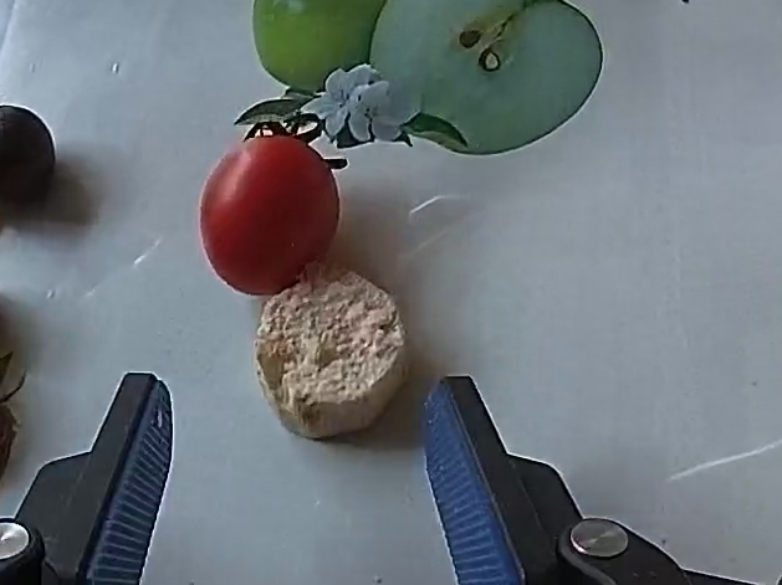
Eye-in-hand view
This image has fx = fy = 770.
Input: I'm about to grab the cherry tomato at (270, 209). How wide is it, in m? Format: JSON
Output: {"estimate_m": 0.031}
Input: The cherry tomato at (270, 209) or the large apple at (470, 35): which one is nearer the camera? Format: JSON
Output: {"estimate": "cherry tomato"}
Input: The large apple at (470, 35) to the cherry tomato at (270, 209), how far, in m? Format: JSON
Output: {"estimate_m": 0.073}
